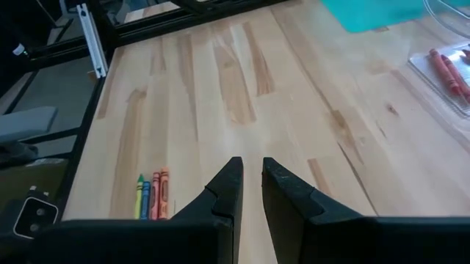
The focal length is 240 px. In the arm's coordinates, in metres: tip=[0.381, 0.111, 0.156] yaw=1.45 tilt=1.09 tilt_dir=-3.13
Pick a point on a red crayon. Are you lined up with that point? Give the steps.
Red crayon: at (449, 81)
Going straight down, the gripper lands at: (283, 257)
Gap right in the picture ≈ 0.242 m
Gap up in the picture ≈ 0.195 m
Picture right, in the arm's axes = (cos(yaw), sin(yaw)) = (cos(1.45), sin(1.45)) = (0.121, 0.993)
Picture up, in the arm's axes = (-sin(yaw), cos(yaw)) = (-0.993, 0.121)
Move = gap right · picture right + gap up · picture up = 0.242 · (0.121, 0.993) + 0.195 · (-0.993, 0.121) = (-0.164, 0.264) m
New position = tip + move = (0.381, 0.111) + (-0.164, 0.264) = (0.217, 0.375) m
Length of the move = √((-0.164)² + 0.264²) = 0.311 m
Lined up (within 0.02 m)? 0.311 ≥ 0.02, so no
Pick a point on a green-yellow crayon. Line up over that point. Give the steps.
Green-yellow crayon: at (141, 177)
Going straight down, the gripper lands at: (283, 257)
Gap right in the picture ≈ -0.172 m
Gap up in the picture ≈ 0.102 m
Picture right, in the arm's axes = (cos(yaw), sin(yaw)) = (cos(1.45), sin(1.45)) = (0.121, 0.993)
Picture up, in the arm's axes = (-sin(yaw), cos(yaw)) = (-0.993, 0.121)
Move = gap right · picture right + gap up · picture up = -0.172 · (0.121, 0.993) + 0.102 · (-0.993, 0.121) = (-0.122, -0.158) m
New position = tip + move = (0.381, 0.111) + (-0.122, -0.158) = (0.259, -0.047) m
Length of the move = √((-0.122)² + (-0.158)²) = 0.200 m
Already lined up (within 0.02 m)? 0.200 ≥ 0.02, so no
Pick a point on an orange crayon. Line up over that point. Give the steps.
Orange crayon: at (164, 173)
Going straight down, the gripper lands at: (283, 257)
Gap right in the picture ≈ -0.138 m
Gap up in the picture ≈ 0.103 m
Picture right, in the arm's axes = (cos(yaw), sin(yaw)) = (cos(1.45), sin(1.45)) = (0.121, 0.993)
Picture up, in the arm's axes = (-sin(yaw), cos(yaw)) = (-0.993, 0.121)
Move = gap right · picture right + gap up · picture up = -0.138 · (0.121, 0.993) + 0.103 · (-0.993, 0.121) = (-0.119, -0.125) m
New position = tip + move = (0.381, 0.111) + (-0.119, -0.125) = (0.262, -0.014) m
Length of the move = √((-0.119)² + (-0.125)²) = 0.173 m
Already lined up (within 0.02 m)? 0.173 ≥ 0.02, so no
